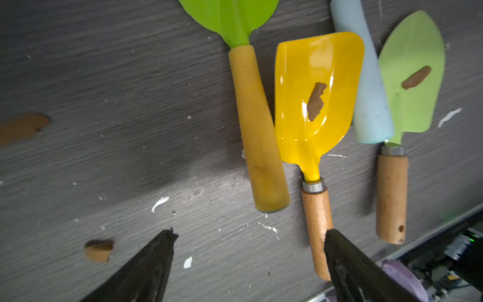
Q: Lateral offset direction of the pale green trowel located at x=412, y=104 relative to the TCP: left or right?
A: Right
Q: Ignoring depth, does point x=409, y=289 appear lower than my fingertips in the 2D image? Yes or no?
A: Yes
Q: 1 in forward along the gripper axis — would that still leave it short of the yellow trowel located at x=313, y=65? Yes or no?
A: Yes
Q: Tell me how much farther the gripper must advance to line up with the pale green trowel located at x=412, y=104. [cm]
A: Approximately 9.5 cm
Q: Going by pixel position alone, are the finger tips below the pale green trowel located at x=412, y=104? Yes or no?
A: Yes
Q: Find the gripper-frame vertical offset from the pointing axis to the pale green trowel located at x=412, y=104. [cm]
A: 4.9 cm up
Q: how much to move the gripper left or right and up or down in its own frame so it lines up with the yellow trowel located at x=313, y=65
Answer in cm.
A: 4.5 cm right, then 8.2 cm up
